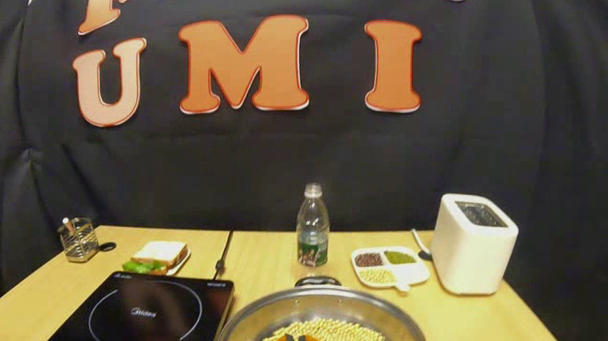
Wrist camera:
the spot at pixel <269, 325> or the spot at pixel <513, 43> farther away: the spot at pixel <513, 43>
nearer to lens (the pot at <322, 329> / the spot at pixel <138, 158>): the pot at <322, 329>
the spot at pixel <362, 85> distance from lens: 80.5 cm
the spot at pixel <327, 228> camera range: 54.8 cm
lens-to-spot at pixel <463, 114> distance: 80.9 cm
